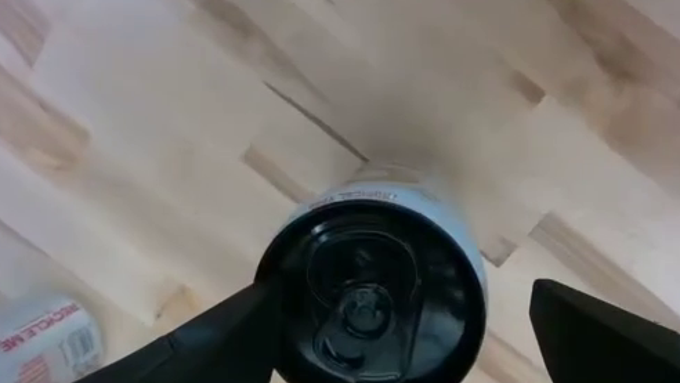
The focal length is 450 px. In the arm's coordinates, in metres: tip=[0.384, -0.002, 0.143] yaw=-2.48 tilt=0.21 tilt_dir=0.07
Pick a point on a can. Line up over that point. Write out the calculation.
Can: pixel (25, 351)
Where the gripper would land: (419, 297)
Error right in the picture ≈ -0.214 m
Error up in the picture ≈ -0.080 m
Picture right, in the arm's axes = (cos(yaw), sin(yaw)) = (cos(-2.48), sin(-2.48)) = (-0.789, -0.614)
Picture up, in the arm's axes = (-sin(yaw), cos(yaw)) = (0.614, -0.789)
Move = error right × picture right + error up × picture up = -0.214 × (-0.789, -0.614) + (-0.080) × (0.614, -0.789) = (0.120, 0.195) m
Target = tip + move = (0.384, -0.002) + (0.120, 0.195) = (0.504, 0.193) m
Length of the move = √(0.120² + 0.195²) = 0.229 m
Lined up before moving (within 0.02 m)? 0.229 ≥ 0.02, so no
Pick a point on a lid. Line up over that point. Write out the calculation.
Lid: pixel (382, 289)
Where the gripper would land: (419, 297)
Error right in the picture ≈ -0.009 m
Error up in the picture ≈ 0.002 m
Picture right, in the arm's axes = (cos(yaw), sin(yaw)) = (cos(-2.48), sin(-2.48)) = (-0.789, -0.614)
Picture up, in the arm's axes = (-sin(yaw), cos(yaw)) = (0.614, -0.789)
Move = error right × picture right + error up × picture up = -0.009 × (-0.789, -0.614) + 0.002 × (0.614, -0.789) = (0.008, 0.004) m
Target = tip + move = (0.384, -0.002) + (0.008, 0.004) = (0.392, 0.002) m
Length of the move = √(0.008² + 0.004²) = 0.009 m
Lined up before moving (within 0.02 m)? 0.009 < 0.02, so yes
